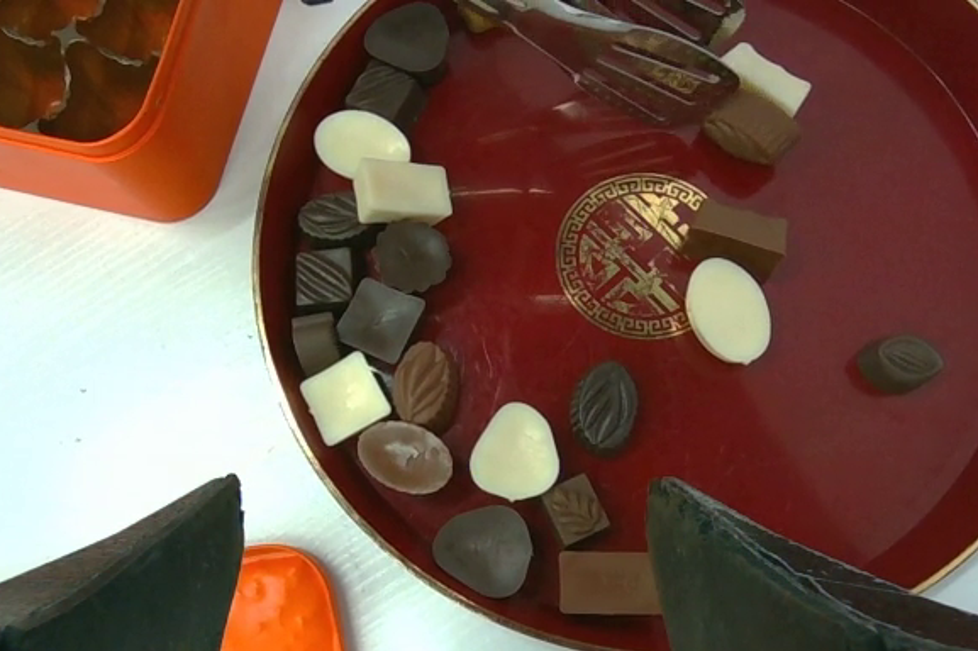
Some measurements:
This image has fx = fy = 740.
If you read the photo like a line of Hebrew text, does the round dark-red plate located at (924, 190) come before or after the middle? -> before
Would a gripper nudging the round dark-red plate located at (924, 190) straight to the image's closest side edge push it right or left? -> right
